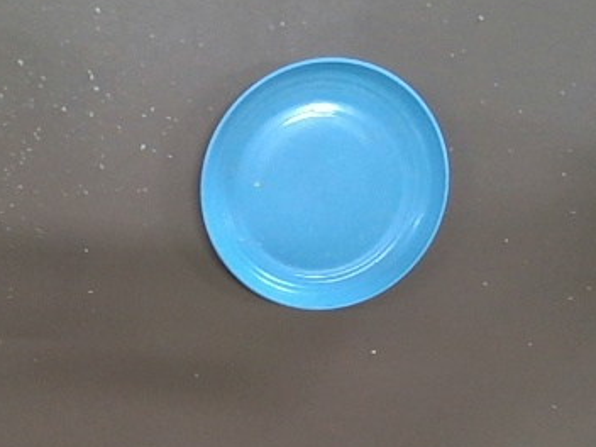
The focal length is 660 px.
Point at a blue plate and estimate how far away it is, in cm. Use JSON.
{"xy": [325, 163], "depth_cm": 52.9}
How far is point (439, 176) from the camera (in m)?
0.523
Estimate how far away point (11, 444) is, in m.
0.598
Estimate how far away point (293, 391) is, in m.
0.599
